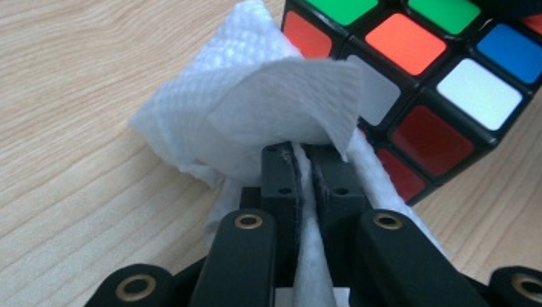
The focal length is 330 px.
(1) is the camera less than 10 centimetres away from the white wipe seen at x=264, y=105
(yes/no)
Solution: yes
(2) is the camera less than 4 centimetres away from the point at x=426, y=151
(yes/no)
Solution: no
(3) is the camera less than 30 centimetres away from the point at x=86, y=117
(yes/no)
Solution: yes
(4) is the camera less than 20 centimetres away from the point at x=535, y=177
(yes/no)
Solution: yes
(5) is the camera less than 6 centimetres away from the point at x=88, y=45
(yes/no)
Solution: no
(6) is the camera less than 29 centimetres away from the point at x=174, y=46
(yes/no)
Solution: yes
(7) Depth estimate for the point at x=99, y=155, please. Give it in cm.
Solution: 11.2 centimetres
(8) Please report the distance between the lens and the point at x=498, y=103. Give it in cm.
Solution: 7.2 centimetres
